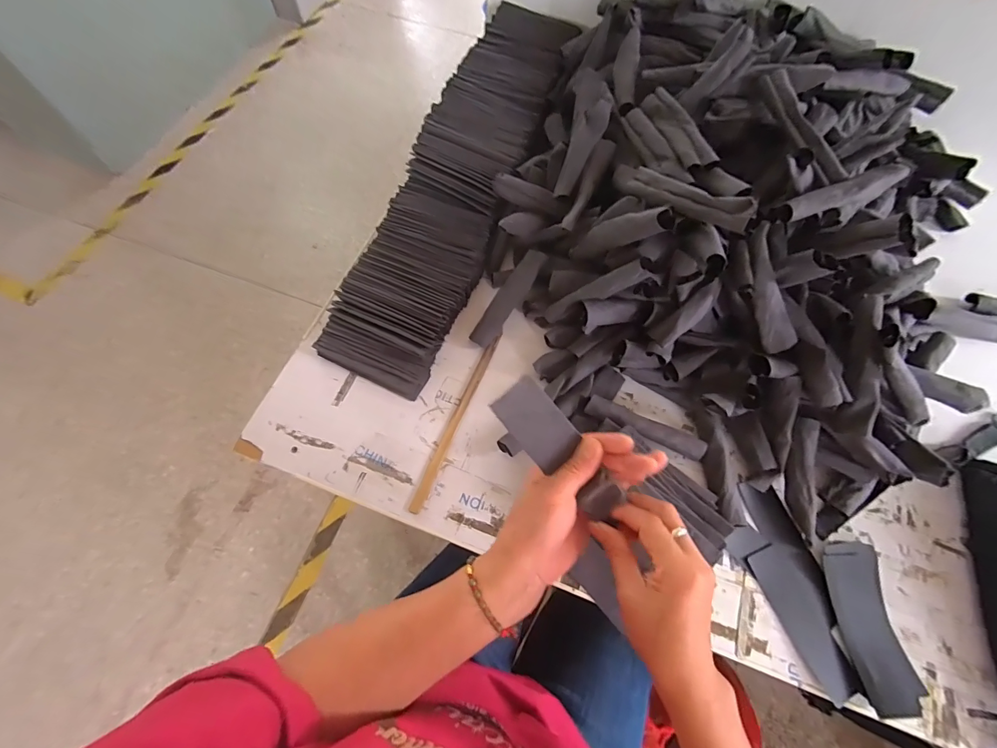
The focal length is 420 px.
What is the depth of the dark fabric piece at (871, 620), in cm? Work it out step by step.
Edge pixels: (839, 542), (903, 718)
Physical size ≈ 20.5 cm
Size in pixels = √((903 − 839)² + (718 − 542)²) = 187 px
Distance from the camera = focal length × physical size / size in pixels = 420 × 20.5 / 187 = 46.0 cm
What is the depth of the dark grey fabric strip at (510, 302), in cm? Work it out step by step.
Edge pixels: (539, 251), (478, 345)
Physical size ≈ 15.5 cm
Size in pixels = √((539 − 478)² + (345 − 251)²) = 112 px
Distance from the camera = focal length × physical size / size in pixels = 420 × 15.5 / 112 = 58.1 cm
